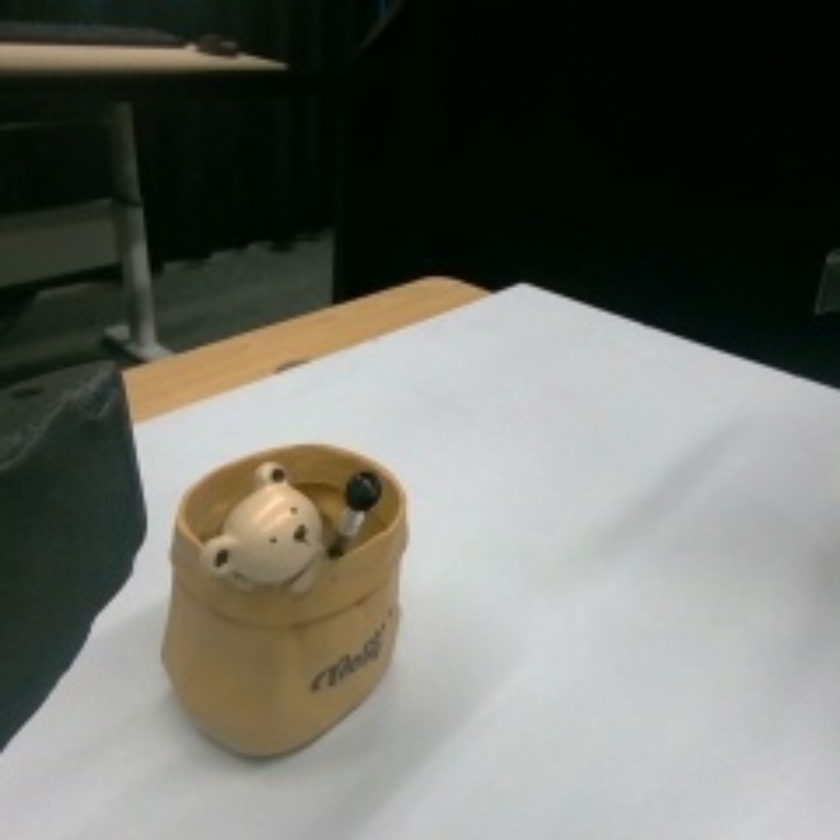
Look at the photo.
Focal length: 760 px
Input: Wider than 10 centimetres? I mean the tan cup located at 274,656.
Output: no
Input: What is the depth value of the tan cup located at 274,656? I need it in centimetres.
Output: 23.4 centimetres
